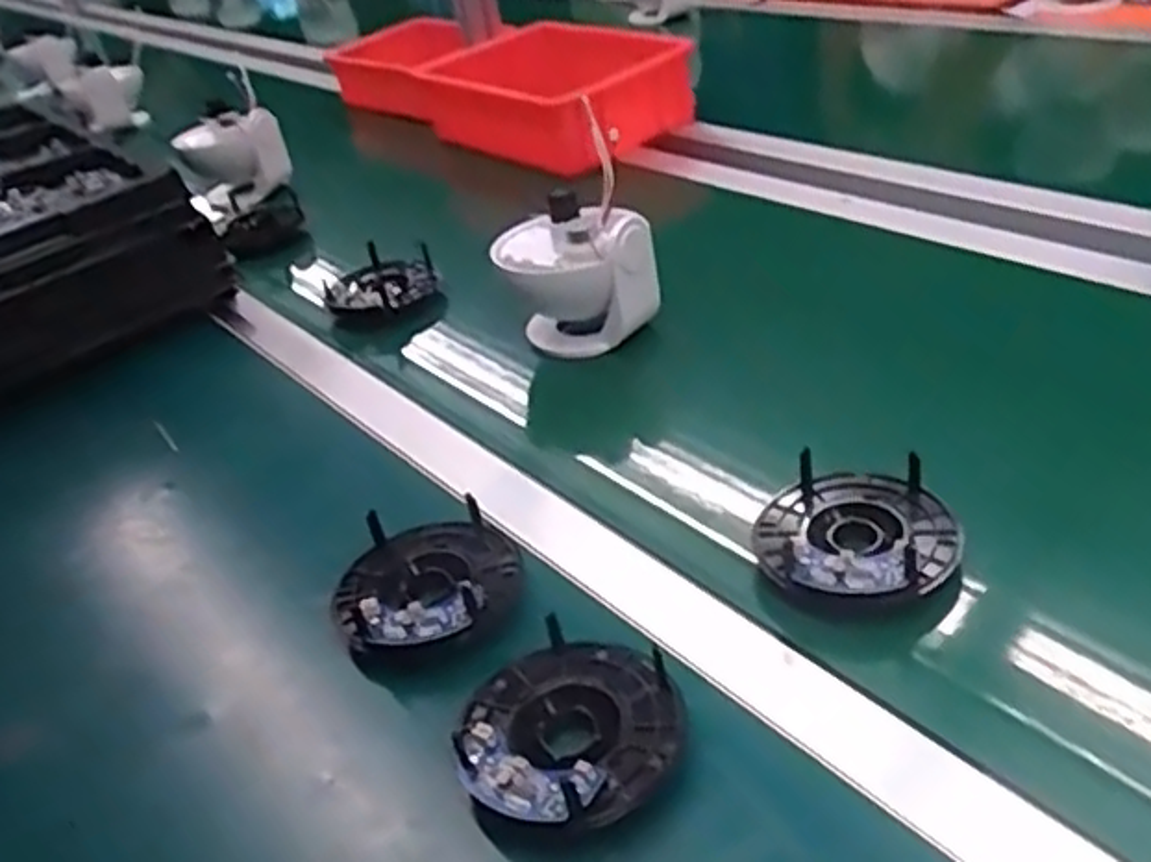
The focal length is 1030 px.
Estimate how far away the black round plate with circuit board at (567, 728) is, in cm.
46.5
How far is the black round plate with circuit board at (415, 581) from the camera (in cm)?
56.3
